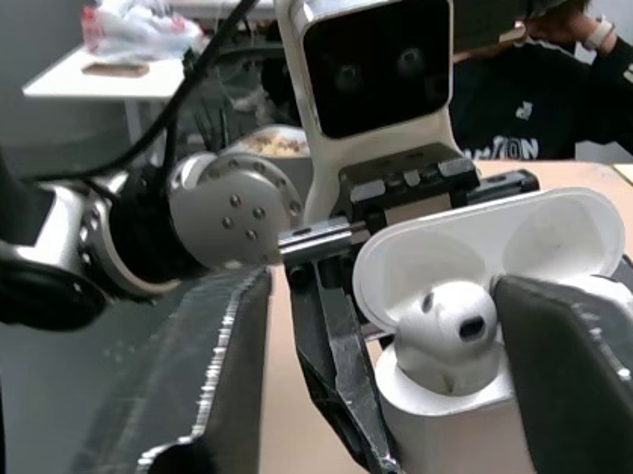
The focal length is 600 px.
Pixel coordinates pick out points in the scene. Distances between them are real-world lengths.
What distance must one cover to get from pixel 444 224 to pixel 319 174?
3.17 inches

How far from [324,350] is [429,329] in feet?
0.113

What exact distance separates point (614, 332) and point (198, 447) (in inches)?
1.91

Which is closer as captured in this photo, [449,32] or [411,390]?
[411,390]

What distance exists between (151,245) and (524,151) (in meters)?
0.916

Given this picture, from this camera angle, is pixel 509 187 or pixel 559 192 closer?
pixel 559 192

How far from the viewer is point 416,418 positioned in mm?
107

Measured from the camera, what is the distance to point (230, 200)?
0.266 meters

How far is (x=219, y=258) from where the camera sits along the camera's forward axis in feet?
0.936

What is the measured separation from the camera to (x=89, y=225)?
306mm

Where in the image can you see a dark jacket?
(549,59)

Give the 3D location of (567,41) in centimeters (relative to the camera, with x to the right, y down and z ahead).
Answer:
(44.6, -34.7, 104.9)

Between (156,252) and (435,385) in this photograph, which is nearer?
(435,385)

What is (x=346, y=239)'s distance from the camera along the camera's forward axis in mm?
156

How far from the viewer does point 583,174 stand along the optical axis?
65.6 centimetres

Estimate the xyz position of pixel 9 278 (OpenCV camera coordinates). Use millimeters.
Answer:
(-147, 20, 294)

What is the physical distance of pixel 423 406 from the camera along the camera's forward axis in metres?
0.107

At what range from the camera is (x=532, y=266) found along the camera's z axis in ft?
0.370
